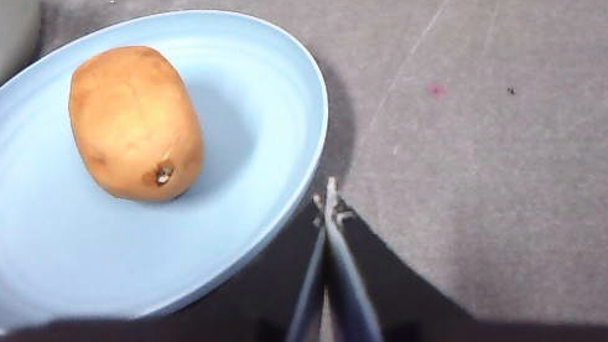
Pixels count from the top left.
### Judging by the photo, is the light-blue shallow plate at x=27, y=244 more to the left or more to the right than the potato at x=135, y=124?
left

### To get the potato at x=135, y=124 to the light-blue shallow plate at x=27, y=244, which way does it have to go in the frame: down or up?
down

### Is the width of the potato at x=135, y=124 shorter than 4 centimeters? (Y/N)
N

